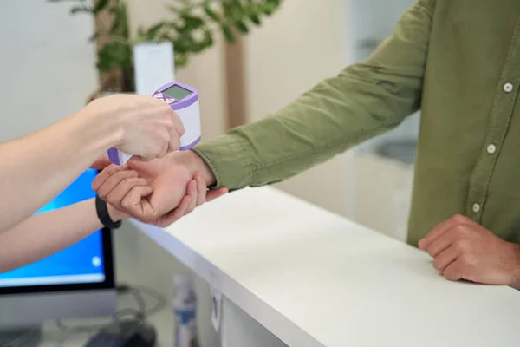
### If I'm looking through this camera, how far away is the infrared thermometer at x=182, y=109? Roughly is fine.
1.1 meters.

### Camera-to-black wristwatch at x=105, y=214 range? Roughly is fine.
1.3 meters.

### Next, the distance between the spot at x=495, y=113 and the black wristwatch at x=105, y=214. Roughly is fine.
0.6 meters.

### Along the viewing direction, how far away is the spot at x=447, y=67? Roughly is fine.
1.3 meters.

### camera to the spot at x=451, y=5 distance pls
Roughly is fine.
1.3 meters.

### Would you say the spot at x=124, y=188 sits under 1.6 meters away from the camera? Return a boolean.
True

